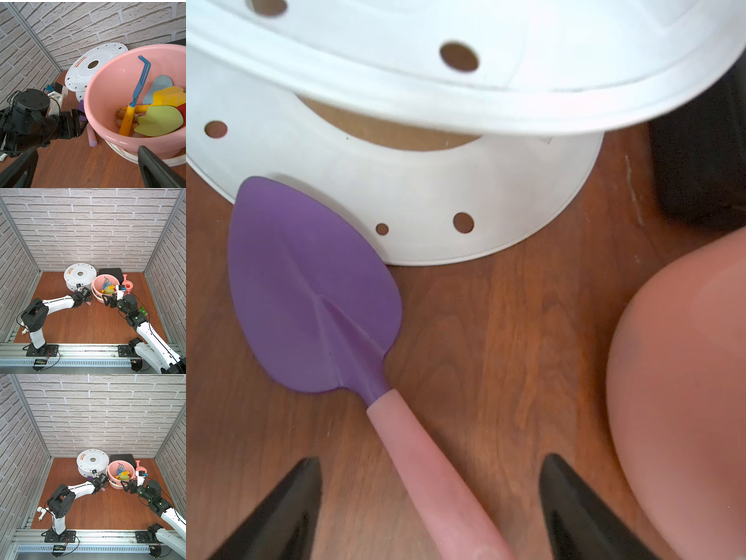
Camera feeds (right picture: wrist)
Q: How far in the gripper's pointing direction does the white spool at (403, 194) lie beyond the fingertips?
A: Approximately 121 mm.
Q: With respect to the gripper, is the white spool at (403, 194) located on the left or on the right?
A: Left.
